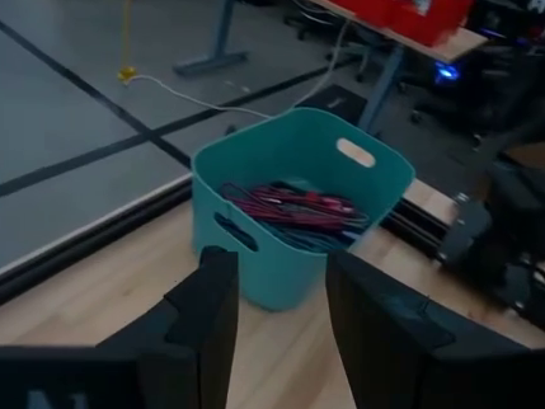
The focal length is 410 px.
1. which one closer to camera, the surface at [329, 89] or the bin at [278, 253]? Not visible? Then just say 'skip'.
bin at [278, 253]
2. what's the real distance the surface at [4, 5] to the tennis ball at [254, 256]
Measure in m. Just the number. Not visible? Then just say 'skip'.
skip
